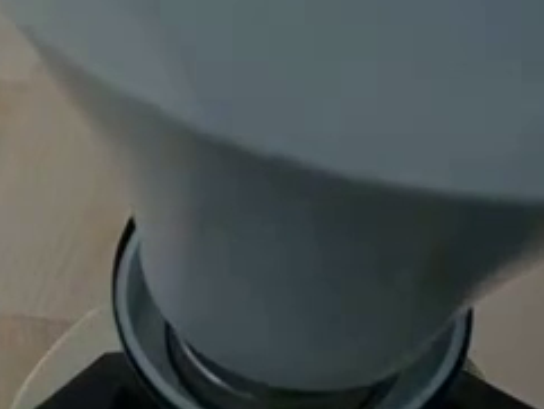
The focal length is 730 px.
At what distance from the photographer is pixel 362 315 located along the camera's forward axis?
0.203 feet

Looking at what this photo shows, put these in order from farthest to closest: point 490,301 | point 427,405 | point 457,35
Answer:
1. point 490,301
2. point 427,405
3. point 457,35

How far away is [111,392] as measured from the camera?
8.5 centimetres

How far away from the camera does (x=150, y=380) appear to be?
3.30 inches

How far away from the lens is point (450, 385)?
8.9 cm

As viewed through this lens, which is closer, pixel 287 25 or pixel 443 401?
pixel 287 25

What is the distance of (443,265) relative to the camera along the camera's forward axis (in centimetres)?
5.4

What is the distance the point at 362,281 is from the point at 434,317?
1.2 cm

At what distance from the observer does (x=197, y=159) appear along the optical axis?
4.8 centimetres

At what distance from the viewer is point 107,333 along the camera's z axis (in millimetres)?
175

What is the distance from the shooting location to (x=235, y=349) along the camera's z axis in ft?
0.237

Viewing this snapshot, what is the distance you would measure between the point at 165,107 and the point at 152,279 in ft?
0.111

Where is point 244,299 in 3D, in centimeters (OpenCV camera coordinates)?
(-0.2, 0.8, 6.3)

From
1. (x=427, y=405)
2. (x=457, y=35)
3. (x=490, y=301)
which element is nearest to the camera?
(x=457, y=35)

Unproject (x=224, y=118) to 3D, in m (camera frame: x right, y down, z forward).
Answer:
(-0.003, -0.005, 0.045)

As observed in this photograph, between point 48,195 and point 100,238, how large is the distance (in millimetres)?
24

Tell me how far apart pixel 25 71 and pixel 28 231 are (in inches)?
2.98

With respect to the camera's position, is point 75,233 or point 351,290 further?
point 75,233

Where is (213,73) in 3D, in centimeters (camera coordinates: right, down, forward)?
(-0.4, -0.8, 4.5)

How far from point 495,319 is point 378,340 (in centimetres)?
14.1

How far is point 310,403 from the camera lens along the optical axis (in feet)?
0.260
